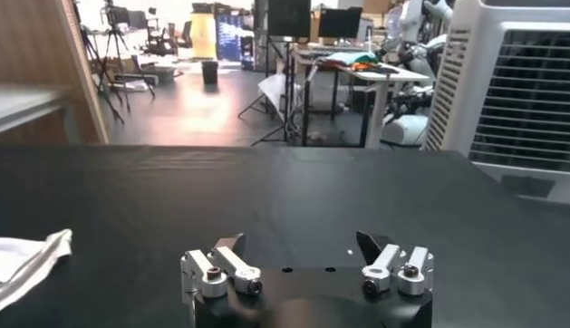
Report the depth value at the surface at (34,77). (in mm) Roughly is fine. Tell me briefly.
About 1258 mm from the camera.

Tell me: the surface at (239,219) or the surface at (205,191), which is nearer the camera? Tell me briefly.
Looks like the surface at (239,219).

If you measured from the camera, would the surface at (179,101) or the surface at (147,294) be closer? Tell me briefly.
The surface at (147,294) is closer.

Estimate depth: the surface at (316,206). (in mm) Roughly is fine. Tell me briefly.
Maybe 441 mm.

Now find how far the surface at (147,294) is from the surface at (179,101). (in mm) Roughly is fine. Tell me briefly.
Around 4033 mm, point to point.

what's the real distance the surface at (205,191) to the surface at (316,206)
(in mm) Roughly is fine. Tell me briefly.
I'd say 176 mm.

